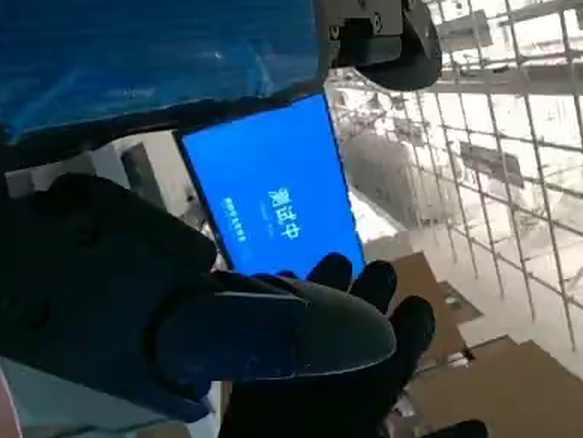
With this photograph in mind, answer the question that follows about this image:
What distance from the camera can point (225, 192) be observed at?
137.7 cm

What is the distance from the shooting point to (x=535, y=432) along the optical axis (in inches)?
123.78

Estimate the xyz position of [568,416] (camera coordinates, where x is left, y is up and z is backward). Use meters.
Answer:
(-1.515, -1.077, -3.169)

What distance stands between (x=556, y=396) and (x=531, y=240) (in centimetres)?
159.7

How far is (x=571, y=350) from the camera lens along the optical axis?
3.935m

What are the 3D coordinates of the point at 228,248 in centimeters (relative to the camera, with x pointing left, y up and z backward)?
(14.6, -6.7, -140.4)

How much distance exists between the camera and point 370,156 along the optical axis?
6.483 m

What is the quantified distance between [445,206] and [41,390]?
5.049 meters

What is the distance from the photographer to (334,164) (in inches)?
57.29

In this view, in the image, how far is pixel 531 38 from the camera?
384.0cm

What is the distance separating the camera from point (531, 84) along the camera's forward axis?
13.005ft

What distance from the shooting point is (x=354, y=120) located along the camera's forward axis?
640.1 centimetres

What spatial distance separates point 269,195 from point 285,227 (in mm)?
90

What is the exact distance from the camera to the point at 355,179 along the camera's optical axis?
673.7cm

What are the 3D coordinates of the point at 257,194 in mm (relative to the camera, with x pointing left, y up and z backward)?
(80, 60, -1404)
